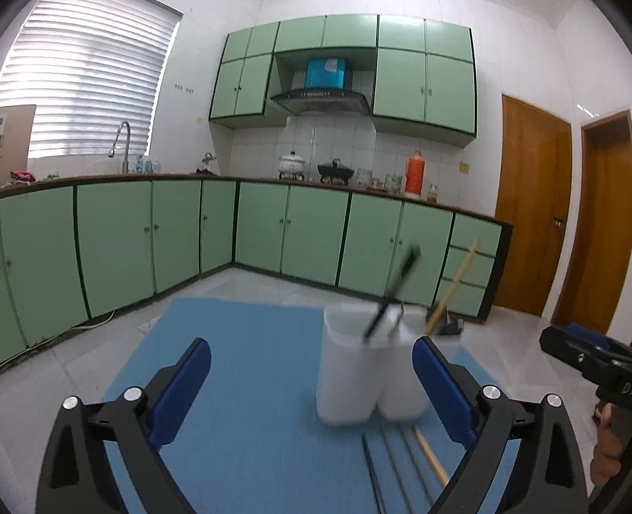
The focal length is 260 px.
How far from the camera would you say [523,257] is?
1800mm

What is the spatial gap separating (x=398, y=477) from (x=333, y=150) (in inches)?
92.70

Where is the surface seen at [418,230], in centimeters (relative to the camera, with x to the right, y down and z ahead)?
(68.5, -18.2, 161.3)

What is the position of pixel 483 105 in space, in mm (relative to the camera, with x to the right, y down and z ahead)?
(1506, -1375, 1635)

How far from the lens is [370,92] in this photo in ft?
6.454

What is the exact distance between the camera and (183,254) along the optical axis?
1.559 meters

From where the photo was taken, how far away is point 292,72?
2.103 metres

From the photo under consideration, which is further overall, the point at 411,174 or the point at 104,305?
the point at 411,174

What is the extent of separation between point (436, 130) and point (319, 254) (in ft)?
4.283

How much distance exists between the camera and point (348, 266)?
183.8cm

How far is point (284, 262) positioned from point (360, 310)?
1.758 m

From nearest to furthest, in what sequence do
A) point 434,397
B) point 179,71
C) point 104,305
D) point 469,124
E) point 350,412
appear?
point 434,397 → point 350,412 → point 104,305 → point 469,124 → point 179,71

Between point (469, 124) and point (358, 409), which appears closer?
point (358, 409)

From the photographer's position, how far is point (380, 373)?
0.226m

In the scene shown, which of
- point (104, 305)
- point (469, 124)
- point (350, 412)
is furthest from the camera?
point (469, 124)

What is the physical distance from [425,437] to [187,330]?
0.383 metres

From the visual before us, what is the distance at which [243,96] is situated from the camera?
1.906m

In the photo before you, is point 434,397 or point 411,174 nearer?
point 434,397

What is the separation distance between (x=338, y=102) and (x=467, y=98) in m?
1.011

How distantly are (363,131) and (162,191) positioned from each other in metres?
1.707

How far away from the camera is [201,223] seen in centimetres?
168.9

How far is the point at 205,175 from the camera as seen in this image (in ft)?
5.497

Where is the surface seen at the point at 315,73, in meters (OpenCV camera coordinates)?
(0.006, -1.586, 1.799)
